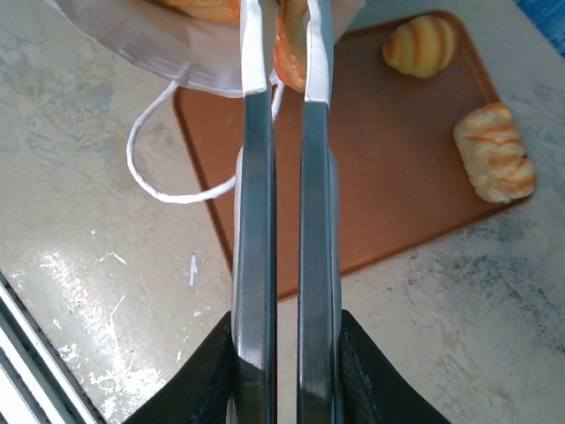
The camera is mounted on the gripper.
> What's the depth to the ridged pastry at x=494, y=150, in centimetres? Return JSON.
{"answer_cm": 37.9}
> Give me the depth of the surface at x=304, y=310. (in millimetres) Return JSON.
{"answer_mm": 76}
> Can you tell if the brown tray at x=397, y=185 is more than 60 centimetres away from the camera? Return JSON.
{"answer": false}
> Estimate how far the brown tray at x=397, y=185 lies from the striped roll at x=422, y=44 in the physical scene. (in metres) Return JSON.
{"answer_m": 0.163}
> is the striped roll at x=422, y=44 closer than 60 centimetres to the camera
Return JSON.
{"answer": true}
